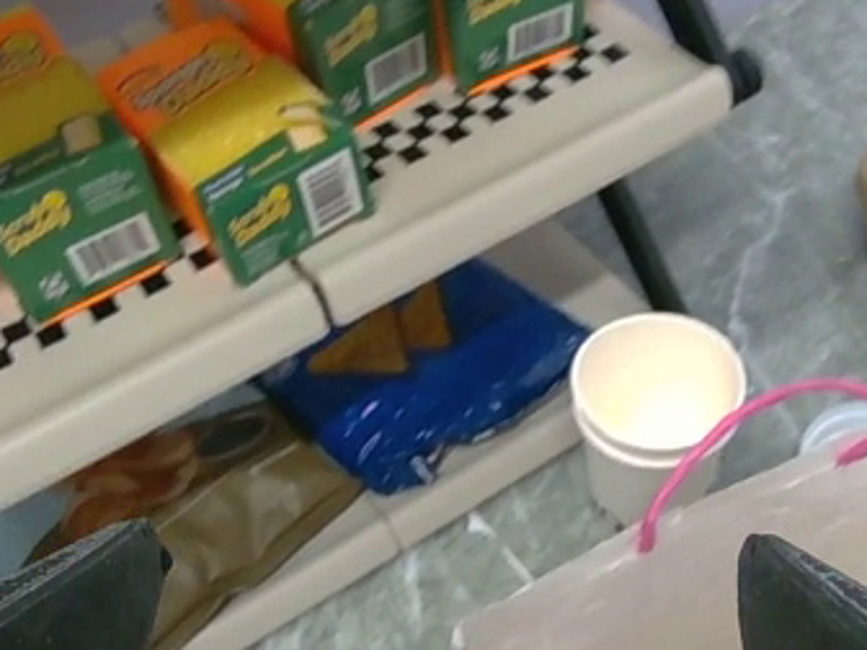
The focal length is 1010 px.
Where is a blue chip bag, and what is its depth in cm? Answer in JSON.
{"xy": [427, 375], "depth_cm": 60.9}
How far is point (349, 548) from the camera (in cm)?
59.2
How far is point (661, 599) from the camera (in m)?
0.343
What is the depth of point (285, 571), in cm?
58.2
